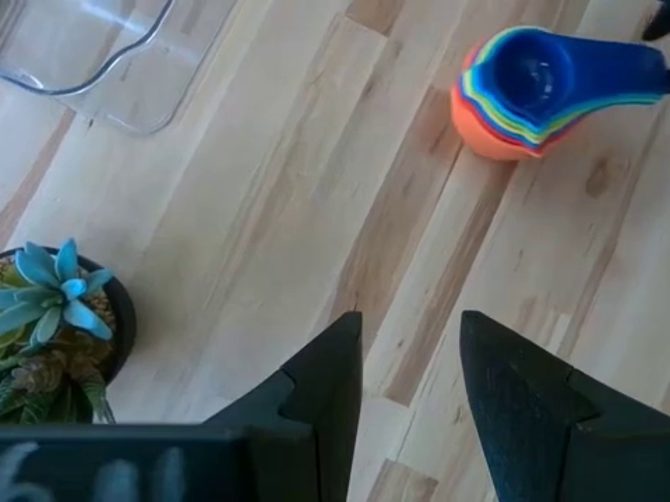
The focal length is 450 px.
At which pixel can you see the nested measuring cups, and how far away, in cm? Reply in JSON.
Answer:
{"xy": [528, 85], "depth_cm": 26.5}

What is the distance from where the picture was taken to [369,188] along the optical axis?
1.120 feet

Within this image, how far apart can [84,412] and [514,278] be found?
29.4 cm

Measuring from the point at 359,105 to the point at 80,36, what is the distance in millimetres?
212

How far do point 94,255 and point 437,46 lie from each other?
0.301m

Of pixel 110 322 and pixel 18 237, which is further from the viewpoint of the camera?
pixel 18 237

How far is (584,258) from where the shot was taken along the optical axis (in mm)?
336

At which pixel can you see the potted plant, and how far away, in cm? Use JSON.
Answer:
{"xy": [23, 328], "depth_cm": 25.6}

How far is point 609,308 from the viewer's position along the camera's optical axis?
0.333 metres

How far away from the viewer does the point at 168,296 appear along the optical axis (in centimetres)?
33.8

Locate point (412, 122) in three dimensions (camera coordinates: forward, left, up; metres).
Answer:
(0.344, -0.060, 0.099)

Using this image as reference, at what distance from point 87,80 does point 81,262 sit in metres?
0.147

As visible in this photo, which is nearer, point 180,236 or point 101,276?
point 101,276

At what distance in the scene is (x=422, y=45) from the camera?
1.141 ft

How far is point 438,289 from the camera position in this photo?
336mm

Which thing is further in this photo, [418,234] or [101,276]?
[418,234]

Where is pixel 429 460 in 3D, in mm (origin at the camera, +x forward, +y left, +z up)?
(328, -70, -156)

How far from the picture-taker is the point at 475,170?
34.1cm

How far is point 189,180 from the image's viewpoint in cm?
34.3
